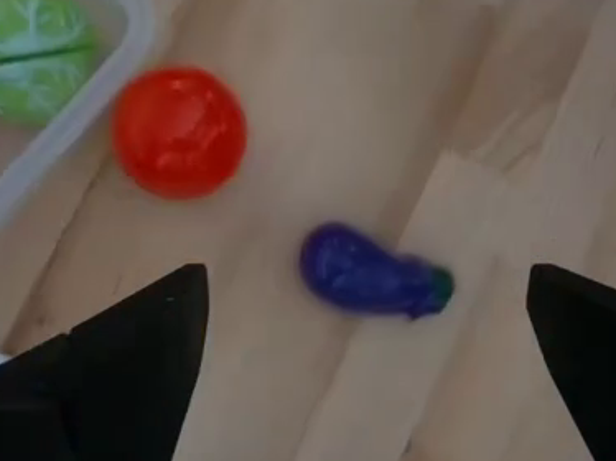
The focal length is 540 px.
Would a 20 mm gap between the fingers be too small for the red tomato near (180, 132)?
yep
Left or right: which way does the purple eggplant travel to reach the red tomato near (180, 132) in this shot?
left
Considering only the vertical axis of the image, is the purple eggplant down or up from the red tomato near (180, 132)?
down
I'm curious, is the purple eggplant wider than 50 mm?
nope
